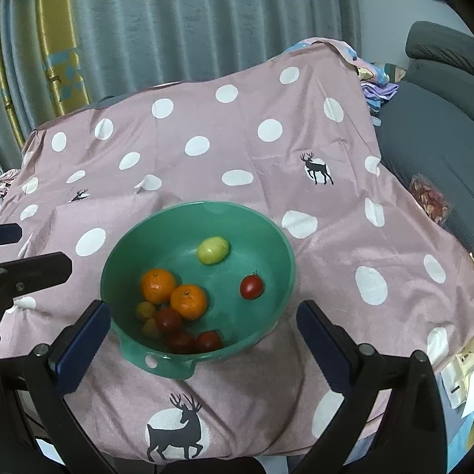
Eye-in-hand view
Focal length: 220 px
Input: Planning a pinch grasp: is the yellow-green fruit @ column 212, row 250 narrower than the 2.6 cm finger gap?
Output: no
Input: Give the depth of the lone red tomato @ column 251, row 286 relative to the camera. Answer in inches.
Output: Estimated at 10.2 in.
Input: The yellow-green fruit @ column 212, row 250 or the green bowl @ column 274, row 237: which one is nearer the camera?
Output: The green bowl, I think.
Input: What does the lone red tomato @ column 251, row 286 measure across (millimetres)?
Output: I'd put it at 32 mm.
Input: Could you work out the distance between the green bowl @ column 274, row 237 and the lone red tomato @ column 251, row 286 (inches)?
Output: Approximately 2.5 in.
